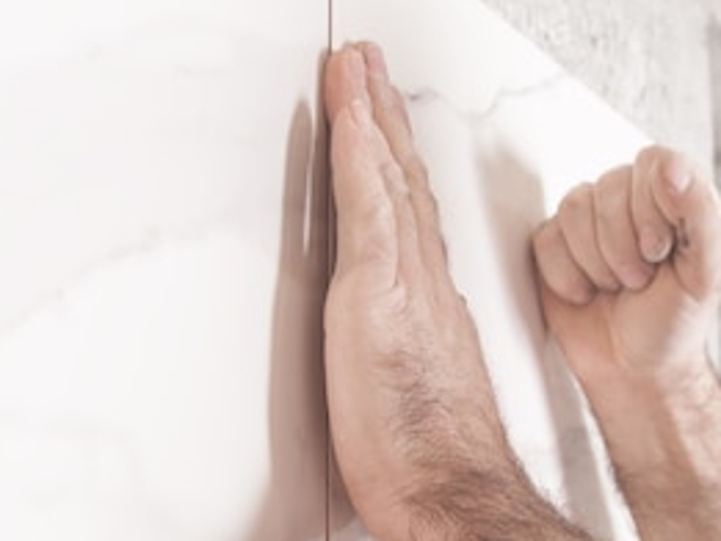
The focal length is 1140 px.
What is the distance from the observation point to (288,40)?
60 centimetres

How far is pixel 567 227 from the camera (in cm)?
86

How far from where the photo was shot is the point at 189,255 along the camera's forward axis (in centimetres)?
52

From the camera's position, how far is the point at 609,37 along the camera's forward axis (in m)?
1.13

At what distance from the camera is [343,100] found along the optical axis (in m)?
0.63

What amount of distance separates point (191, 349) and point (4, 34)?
0.52ft

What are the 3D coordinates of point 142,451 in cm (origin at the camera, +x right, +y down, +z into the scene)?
(-9, 8, 48)

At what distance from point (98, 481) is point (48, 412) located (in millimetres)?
38

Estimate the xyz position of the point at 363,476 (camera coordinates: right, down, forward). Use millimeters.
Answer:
(2, 108, 595)

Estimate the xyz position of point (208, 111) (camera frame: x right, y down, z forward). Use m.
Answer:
(-0.07, -0.07, 0.54)

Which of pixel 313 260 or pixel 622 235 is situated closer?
pixel 313 260

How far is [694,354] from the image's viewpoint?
0.87m

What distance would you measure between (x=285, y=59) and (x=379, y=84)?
0.07 m

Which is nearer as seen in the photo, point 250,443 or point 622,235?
point 250,443

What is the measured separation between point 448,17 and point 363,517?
34 cm

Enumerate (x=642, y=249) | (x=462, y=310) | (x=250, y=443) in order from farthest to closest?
(x=642, y=249)
(x=462, y=310)
(x=250, y=443)

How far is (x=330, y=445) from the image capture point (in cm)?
61

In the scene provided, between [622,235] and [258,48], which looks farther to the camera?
[622,235]

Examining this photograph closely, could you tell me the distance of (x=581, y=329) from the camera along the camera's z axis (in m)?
0.88

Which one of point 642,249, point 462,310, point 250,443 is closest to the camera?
point 250,443

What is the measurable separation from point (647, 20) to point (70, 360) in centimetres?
96

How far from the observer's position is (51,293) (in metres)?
0.44

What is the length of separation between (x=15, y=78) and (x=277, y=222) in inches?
7.1
